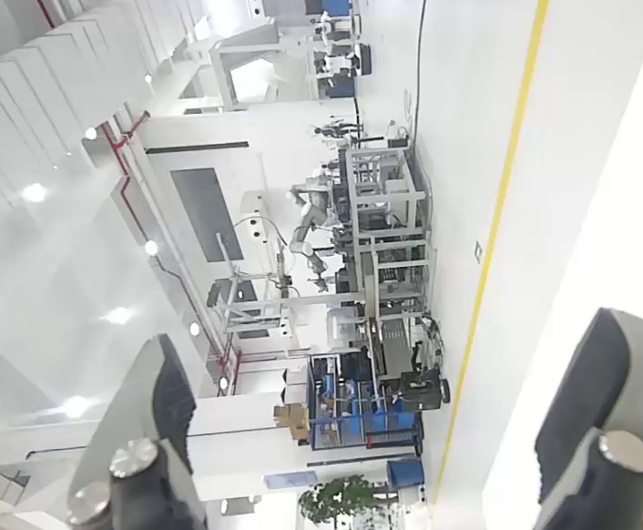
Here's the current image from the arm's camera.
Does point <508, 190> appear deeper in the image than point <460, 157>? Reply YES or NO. NO
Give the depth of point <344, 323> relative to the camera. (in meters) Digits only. 5.00
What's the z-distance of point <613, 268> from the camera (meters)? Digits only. 0.32
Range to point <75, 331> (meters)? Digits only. 5.57
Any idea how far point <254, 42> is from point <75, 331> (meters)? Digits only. 4.57
